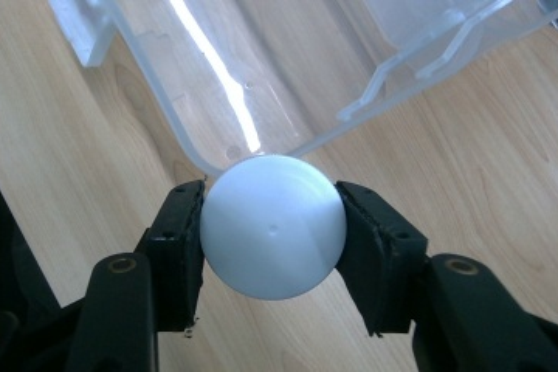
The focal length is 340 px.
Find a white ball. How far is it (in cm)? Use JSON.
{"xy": [273, 213], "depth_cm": 8.7}
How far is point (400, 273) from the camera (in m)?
0.070
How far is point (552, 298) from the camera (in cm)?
28.2
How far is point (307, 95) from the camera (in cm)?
29.2
